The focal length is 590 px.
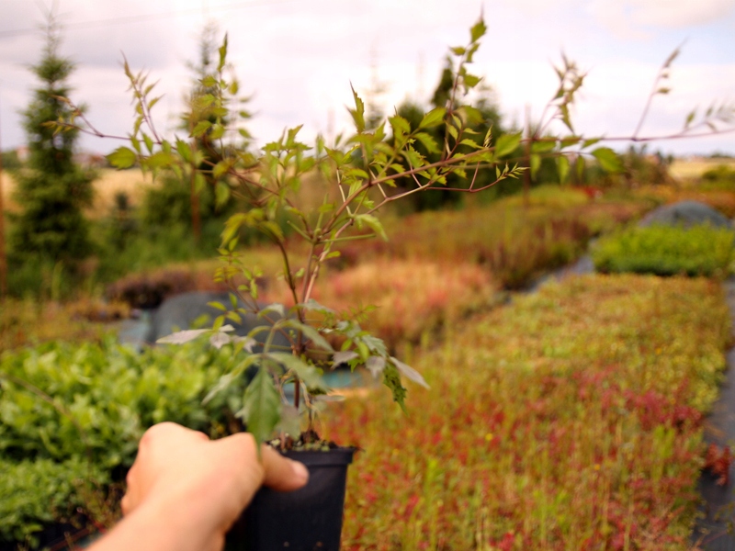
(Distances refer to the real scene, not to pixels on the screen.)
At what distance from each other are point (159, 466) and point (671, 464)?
3.21m

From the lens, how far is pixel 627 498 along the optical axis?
293cm

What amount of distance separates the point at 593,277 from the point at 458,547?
6641 millimetres

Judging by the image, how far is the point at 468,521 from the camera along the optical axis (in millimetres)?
2547

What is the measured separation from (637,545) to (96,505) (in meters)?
2.51

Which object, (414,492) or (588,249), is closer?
(414,492)

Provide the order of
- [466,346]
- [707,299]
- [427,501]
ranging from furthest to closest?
[707,299] → [466,346] → [427,501]

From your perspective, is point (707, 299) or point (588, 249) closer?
point (707, 299)

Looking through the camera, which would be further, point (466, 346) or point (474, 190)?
point (466, 346)

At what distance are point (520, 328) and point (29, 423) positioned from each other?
14.4ft

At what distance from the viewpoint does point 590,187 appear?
1024 inches

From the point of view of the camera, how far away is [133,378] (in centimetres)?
375

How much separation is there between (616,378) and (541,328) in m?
1.58

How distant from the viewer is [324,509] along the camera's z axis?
3.90ft

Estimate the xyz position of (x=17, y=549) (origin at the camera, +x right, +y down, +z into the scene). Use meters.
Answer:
(-1.69, 1.33, 2.85)

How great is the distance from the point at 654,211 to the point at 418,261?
10.4m

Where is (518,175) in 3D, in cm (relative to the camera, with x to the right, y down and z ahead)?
(28, -19, 110)

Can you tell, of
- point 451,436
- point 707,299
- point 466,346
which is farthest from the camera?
point 707,299

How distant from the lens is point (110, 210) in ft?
44.0

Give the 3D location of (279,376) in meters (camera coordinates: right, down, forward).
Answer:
(-0.20, 0.23, 1.32)

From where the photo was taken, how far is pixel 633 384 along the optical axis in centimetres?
435

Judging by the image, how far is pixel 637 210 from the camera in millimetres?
16875

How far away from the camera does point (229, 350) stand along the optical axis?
4027mm
